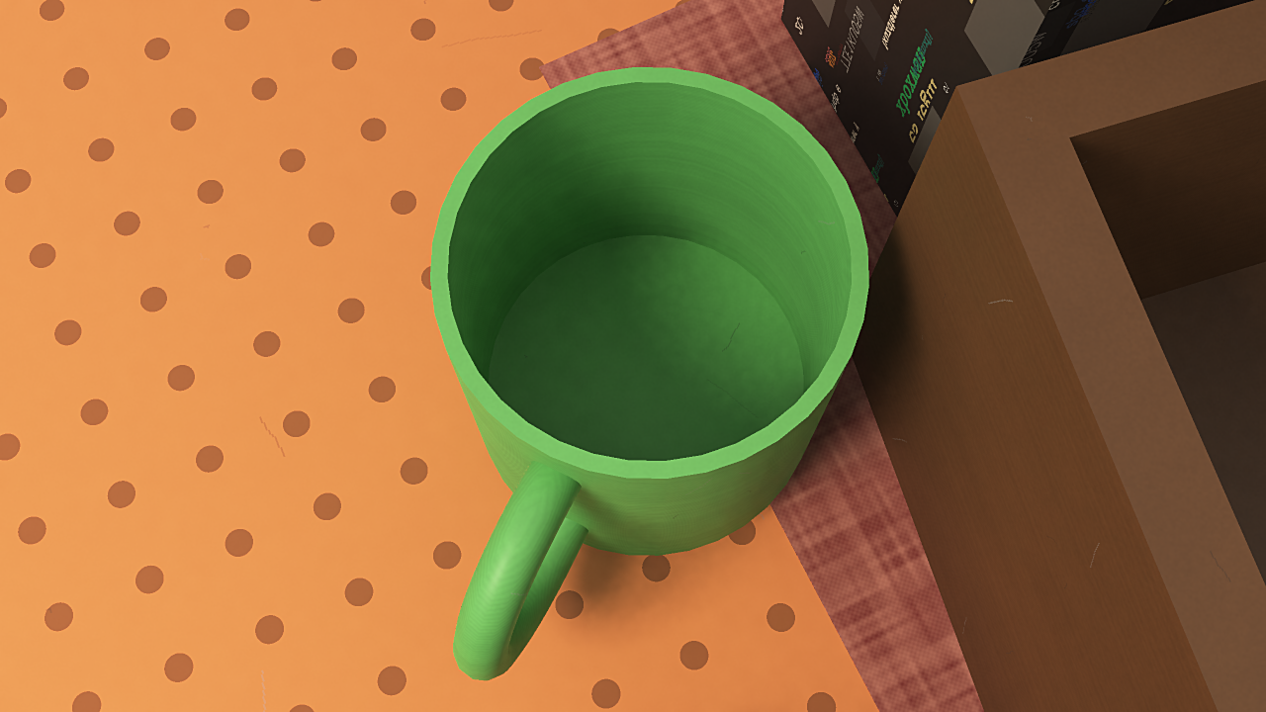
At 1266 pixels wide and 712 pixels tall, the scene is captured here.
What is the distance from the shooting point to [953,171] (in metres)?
0.228

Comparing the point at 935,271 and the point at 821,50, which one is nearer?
the point at 935,271

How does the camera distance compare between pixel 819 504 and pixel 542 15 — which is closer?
pixel 819 504

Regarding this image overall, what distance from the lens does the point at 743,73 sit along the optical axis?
35.0cm

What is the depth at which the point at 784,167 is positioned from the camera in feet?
0.892

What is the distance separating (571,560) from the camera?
0.295 metres

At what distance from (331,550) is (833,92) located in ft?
0.506

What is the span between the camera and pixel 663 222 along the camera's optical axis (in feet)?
1.068

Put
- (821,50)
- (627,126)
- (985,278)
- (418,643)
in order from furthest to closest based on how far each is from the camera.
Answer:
(821,50) > (418,643) > (627,126) > (985,278)

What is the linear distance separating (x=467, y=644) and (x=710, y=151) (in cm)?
10.5

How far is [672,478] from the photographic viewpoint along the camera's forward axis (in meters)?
0.242

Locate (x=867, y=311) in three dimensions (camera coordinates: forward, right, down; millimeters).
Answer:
(304, 49, -9)

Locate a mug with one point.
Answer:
[638,324]

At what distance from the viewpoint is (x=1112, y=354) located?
0.204 metres

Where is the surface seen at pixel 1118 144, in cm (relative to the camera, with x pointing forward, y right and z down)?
(22.3, 7.4, -3.2)

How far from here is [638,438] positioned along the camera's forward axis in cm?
31.9

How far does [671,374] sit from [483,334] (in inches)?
1.72

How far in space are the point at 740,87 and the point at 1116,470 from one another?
10.1 centimetres
